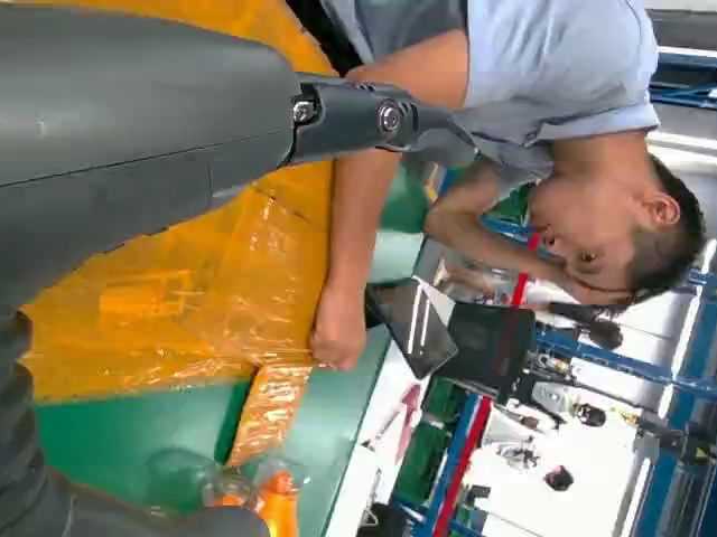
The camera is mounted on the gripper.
**Question:** How much distance separates the camera from the surface at [347, 186], in centimetres?
**Answer:** 50.7

**Question:** Range to the surface at [484, 25], in centimetres?
**Answer:** 44.4

**Question:** Find how much deeper the surface at [458, 210] is than the surface at [352, 270] in this image. (in centimetres)
**Answer:** 28.8

